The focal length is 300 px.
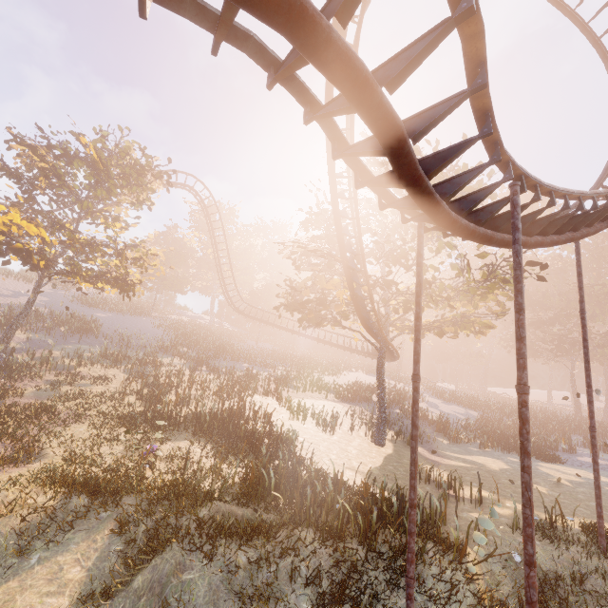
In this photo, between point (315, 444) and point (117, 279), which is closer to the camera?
point (315, 444)

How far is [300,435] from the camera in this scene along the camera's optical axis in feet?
59.2

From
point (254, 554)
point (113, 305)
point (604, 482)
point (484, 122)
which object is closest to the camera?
point (484, 122)

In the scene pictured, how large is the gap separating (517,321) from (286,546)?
296 inches

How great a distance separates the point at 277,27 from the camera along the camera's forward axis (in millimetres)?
2779

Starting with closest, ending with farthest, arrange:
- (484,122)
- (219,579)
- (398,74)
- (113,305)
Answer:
(398,74) → (484,122) → (219,579) → (113,305)

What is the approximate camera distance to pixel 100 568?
24.0 feet

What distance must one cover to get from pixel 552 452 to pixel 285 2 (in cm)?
3147

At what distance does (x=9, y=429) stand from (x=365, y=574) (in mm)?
13957

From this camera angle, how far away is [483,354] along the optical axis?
56156 mm

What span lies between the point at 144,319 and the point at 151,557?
144 feet

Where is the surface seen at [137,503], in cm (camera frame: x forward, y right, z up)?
(870, -477, -570)

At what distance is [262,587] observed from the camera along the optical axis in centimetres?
695

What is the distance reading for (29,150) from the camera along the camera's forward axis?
17703 millimetres

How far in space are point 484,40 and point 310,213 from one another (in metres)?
18.6

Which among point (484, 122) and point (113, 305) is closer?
point (484, 122)

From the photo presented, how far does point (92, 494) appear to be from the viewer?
29.4ft

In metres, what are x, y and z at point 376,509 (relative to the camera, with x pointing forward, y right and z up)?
(8.27, 1.98, -5.60)

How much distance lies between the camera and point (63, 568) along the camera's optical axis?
23.3ft

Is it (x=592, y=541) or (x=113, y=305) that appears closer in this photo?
(x=592, y=541)

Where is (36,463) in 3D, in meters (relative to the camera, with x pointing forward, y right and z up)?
(10.64, -9.36, -5.57)

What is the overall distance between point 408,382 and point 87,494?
42.4 metres

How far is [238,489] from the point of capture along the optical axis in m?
11.2
